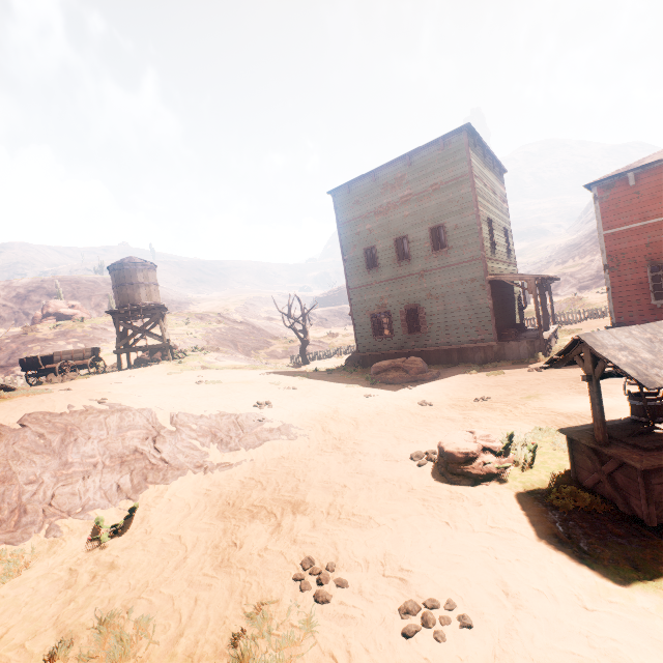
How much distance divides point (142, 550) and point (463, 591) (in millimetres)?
4753

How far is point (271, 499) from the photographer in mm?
6215

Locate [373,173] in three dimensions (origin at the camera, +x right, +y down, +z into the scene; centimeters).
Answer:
(233, -878, 1842)

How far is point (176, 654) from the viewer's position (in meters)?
3.35

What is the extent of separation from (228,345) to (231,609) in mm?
32455

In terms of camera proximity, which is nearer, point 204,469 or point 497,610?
point 497,610

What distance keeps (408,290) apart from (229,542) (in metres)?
15.3

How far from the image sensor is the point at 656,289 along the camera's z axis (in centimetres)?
1309

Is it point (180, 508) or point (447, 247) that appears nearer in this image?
point (180, 508)

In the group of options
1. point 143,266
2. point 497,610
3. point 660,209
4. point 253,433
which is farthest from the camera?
point 143,266

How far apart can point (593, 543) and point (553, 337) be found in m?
15.9

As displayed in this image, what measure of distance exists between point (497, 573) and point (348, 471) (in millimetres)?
3424

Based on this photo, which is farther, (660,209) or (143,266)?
(143,266)

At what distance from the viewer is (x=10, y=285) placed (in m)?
56.7

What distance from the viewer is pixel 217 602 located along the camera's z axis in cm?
395

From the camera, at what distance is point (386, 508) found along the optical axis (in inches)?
210

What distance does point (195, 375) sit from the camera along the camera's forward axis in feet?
56.8

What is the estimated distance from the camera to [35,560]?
5.47m

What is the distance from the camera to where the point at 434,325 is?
1744 centimetres

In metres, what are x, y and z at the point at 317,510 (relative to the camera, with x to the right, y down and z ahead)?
(-0.24, 3.00, 5.57)

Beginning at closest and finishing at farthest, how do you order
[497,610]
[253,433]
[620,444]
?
[497,610] < [620,444] < [253,433]

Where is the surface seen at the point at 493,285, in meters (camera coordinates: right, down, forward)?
(7.96, -2.26, 16.28)

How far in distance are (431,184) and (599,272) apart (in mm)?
48681
